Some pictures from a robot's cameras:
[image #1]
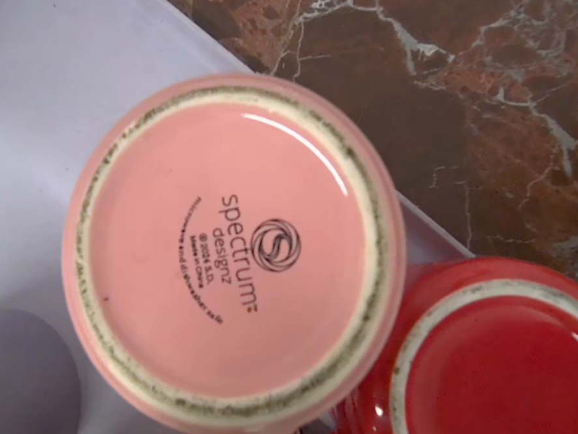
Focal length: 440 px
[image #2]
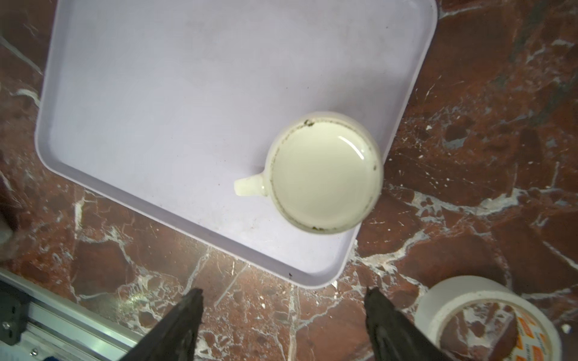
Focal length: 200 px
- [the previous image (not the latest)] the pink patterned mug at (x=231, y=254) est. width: 0.081 m
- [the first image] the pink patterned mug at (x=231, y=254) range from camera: 0.108 m
